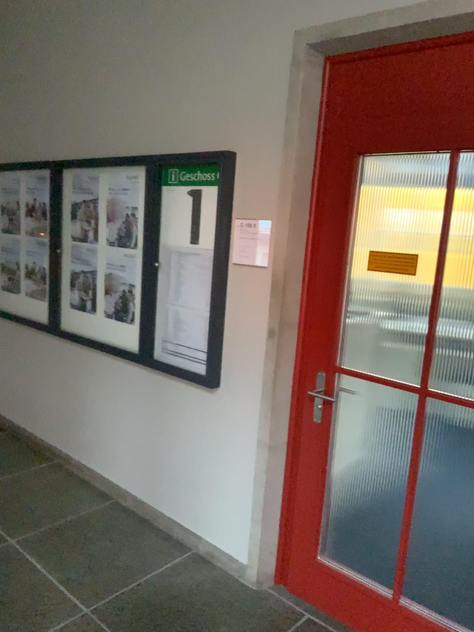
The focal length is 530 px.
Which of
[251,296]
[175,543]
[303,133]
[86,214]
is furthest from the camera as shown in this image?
[86,214]

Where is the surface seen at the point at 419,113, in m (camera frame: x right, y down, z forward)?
(0.67, -0.72, 1.93)

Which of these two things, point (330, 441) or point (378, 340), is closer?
point (378, 340)

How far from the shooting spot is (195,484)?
277 cm

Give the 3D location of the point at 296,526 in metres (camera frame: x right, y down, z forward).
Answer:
(0.27, 0.98, 2.39)

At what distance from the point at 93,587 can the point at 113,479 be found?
2.92ft

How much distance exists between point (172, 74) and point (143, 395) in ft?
5.68

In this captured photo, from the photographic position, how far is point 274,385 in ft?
7.64

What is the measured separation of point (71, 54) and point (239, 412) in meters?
2.43

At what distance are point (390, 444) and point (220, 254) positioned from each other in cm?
114

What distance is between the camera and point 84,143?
3.23m

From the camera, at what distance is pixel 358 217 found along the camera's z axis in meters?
2.15

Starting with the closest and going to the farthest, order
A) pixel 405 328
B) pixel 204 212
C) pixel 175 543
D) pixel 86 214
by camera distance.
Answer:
pixel 405 328 → pixel 204 212 → pixel 175 543 → pixel 86 214

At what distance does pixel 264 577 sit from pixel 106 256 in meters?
1.95

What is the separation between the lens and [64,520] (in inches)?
114

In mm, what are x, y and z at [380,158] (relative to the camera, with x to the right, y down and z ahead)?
(560, -587, 2051)

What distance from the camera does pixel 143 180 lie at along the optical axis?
9.45 ft

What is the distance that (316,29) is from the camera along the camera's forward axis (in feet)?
6.86

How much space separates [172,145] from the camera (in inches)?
107

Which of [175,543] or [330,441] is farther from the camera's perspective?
[175,543]

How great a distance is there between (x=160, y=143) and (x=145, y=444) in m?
1.67

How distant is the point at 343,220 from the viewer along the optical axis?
2.20 metres
